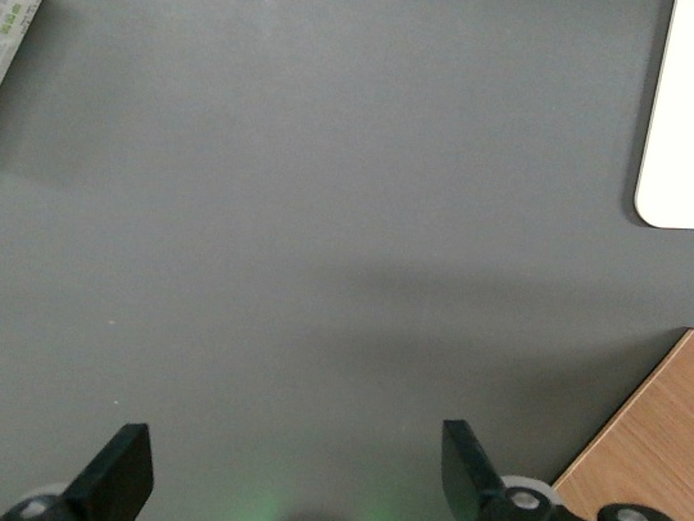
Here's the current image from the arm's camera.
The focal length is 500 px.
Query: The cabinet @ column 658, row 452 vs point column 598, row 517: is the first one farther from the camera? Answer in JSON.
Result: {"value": true}
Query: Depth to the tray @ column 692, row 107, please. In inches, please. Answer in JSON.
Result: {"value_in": 20.8}
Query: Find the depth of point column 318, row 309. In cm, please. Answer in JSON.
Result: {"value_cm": 59.6}
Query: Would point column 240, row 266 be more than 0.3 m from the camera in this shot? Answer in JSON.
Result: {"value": true}
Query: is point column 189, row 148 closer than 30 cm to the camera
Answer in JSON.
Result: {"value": false}
